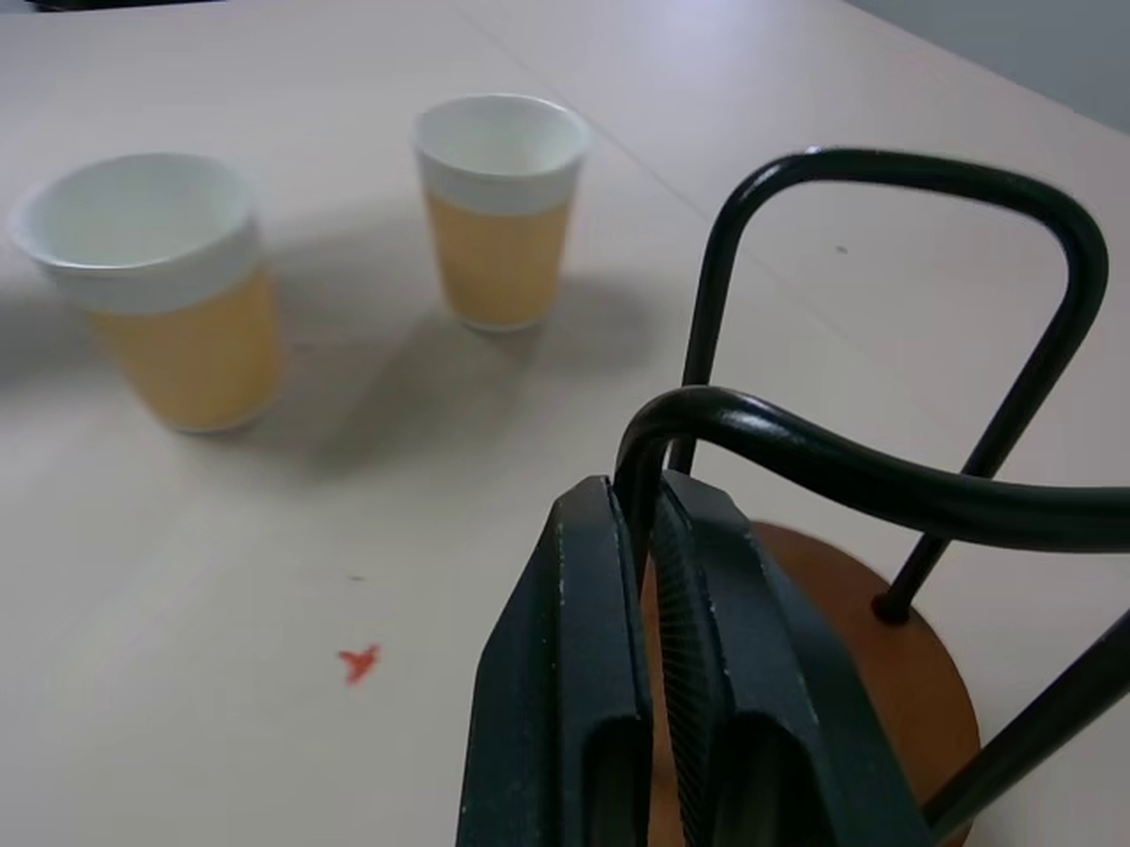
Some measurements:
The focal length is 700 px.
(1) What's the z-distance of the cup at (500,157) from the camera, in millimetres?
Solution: Roughly 316 mm.
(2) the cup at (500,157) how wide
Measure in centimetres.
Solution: Around 6 cm across.
